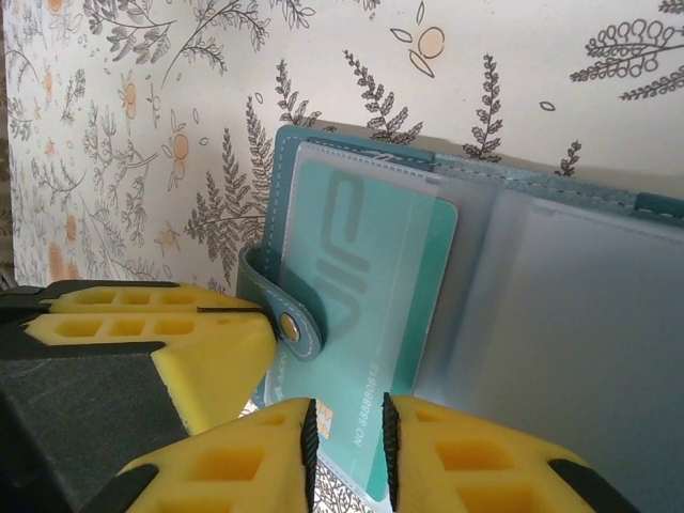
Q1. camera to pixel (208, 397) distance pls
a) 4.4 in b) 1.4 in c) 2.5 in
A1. a

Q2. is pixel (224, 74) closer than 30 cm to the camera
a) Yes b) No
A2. a

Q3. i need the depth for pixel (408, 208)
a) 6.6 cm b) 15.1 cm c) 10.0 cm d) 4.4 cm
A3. c

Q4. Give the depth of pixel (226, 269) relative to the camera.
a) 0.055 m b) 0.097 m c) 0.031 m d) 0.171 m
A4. d

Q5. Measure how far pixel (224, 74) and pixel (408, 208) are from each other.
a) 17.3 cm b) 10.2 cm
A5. b

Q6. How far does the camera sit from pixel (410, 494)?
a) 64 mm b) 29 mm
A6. a

